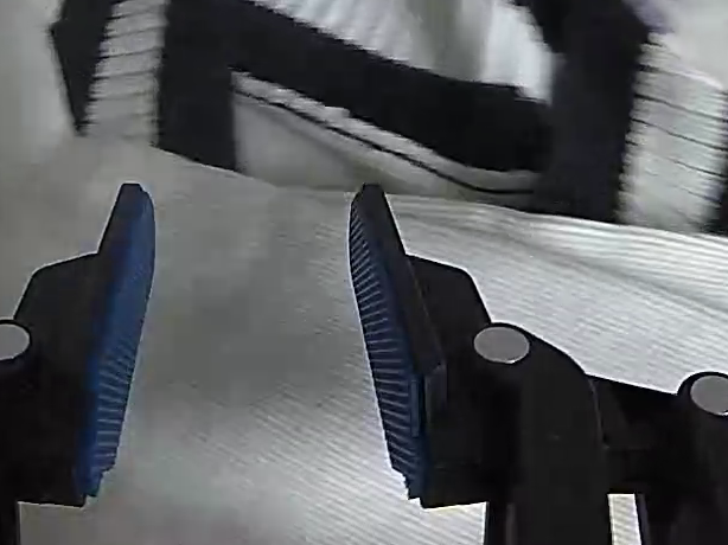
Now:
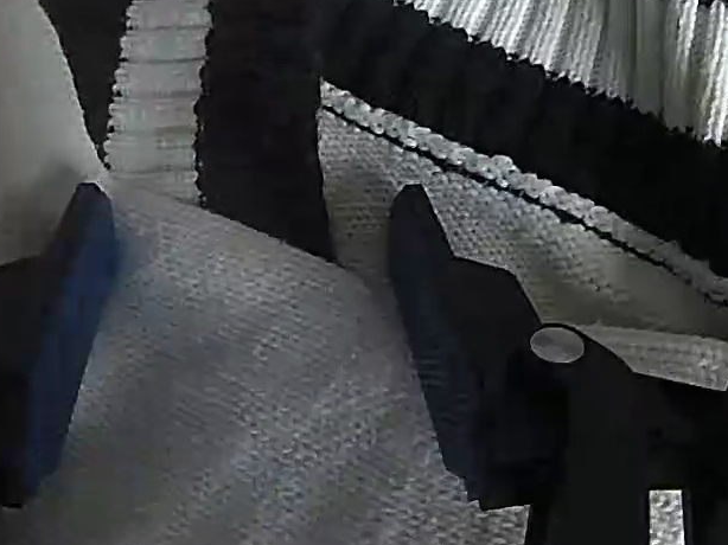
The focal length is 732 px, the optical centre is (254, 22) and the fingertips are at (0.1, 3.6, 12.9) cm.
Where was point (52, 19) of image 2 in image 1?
[57, 43]
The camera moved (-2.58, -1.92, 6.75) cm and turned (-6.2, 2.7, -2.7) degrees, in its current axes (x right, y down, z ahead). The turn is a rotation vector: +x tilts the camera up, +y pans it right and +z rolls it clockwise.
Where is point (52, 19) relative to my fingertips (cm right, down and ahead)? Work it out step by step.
Match in image 1: (57, 43)
Lens distortion: small
Without the rotation = (57, 43) rotated by (6.2, -2.7, 2.7) degrees = (20, -47)
Shift in y = -47 - 19 = -66 px
Pixels from centre = -47 - 22 = -69 px
Depth = (focal length * move down - pixels from centre * move ahead) / shift = (732 * (-1.92) - (-69) * 6.75) / (-66) = (-1405.44 - (-465.75)) / (-66) = -939.69 / (-66) = 14.2 cm
Right of the camera ≈ -4.1 cm
Down from the camera ≈ -0.1 cm
From the fingertips = (right, down, depth) - fingertips = (-4.1, -0.1, 14.2) - (0.1, 3.6, 12.9) = (-4.2, -3.7, 1.3) cm
Between the fingers? no
